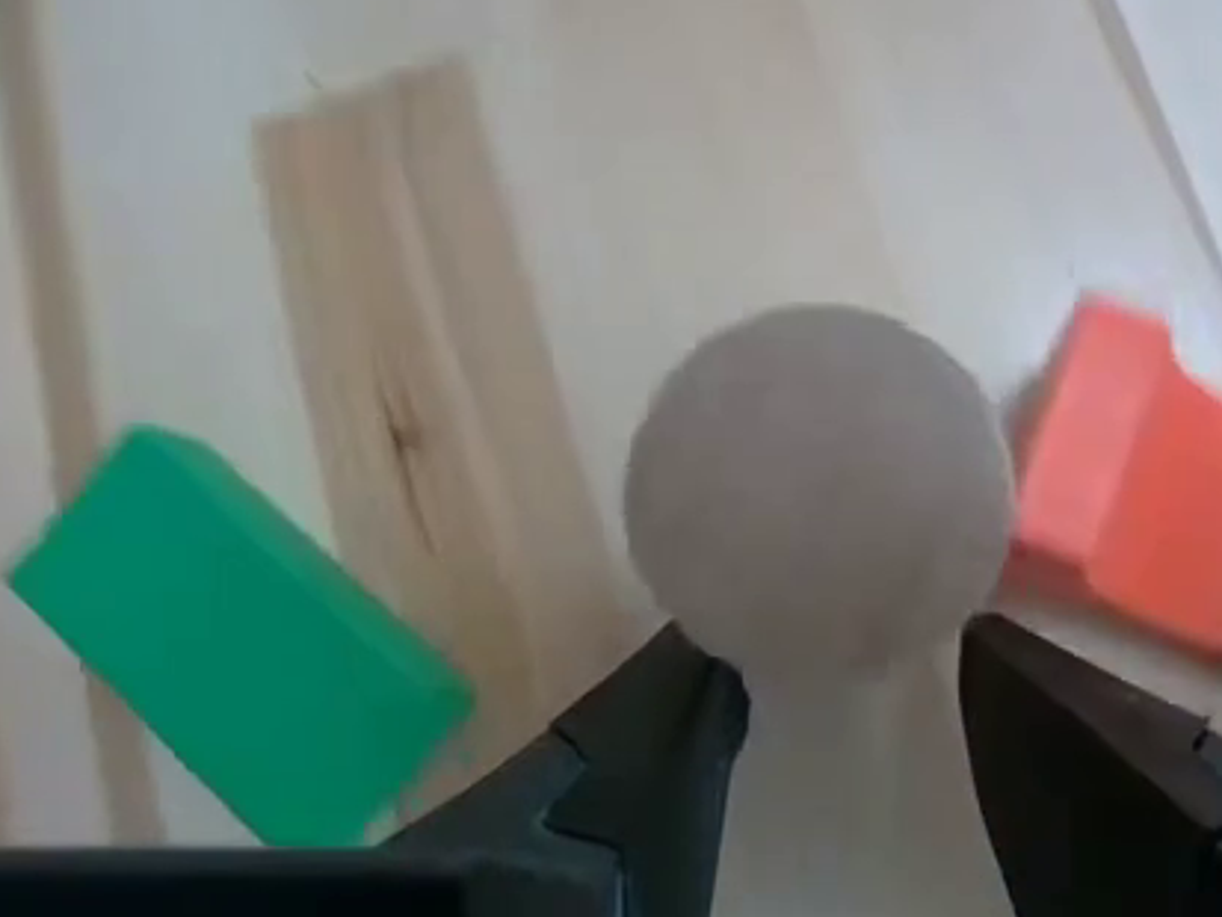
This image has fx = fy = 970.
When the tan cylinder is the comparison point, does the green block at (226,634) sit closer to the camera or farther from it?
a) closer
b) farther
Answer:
b)
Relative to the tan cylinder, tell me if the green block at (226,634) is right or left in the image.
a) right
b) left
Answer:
b)
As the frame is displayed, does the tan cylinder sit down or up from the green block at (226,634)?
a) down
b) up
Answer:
b)
